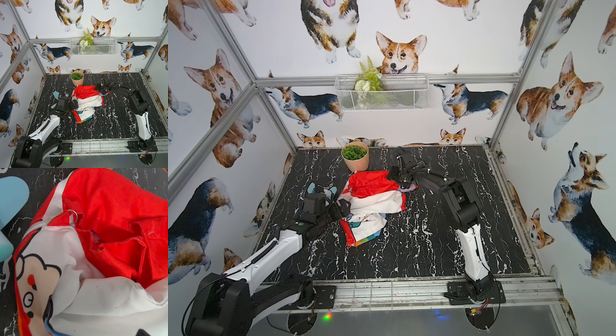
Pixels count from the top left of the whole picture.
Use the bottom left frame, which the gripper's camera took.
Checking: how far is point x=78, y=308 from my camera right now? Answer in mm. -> 135 mm
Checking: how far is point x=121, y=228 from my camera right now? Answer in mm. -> 219 mm
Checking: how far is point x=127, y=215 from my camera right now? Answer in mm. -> 221 mm
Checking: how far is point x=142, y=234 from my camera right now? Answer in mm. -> 196 mm
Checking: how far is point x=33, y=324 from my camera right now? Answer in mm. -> 127 mm
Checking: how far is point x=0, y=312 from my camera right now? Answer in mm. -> 141 mm
